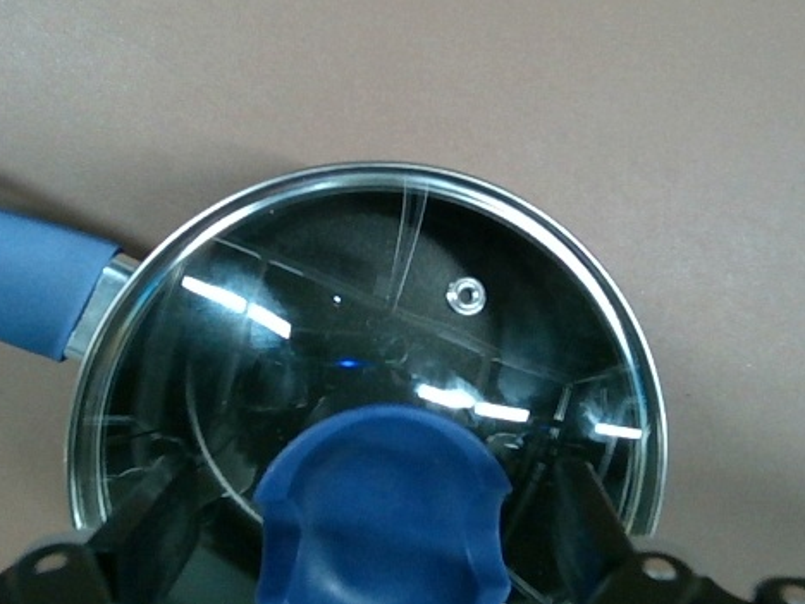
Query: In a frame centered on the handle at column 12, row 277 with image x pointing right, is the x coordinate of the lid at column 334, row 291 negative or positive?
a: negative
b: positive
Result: b
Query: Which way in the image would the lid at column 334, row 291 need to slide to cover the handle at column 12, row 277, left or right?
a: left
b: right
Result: a
